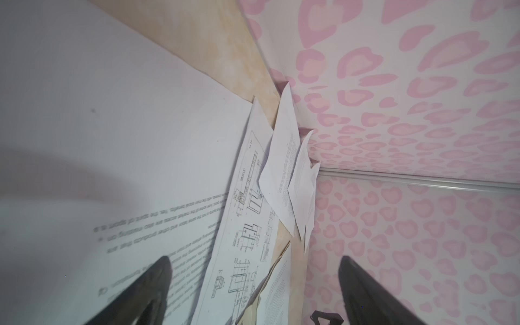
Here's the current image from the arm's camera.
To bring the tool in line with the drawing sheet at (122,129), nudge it left.
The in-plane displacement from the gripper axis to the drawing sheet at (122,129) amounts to 7.3 centimetres left and 5.7 centimetres up.
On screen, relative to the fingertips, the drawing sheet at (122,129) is higher.
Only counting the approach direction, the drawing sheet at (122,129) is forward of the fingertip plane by 3.9 centimetres.
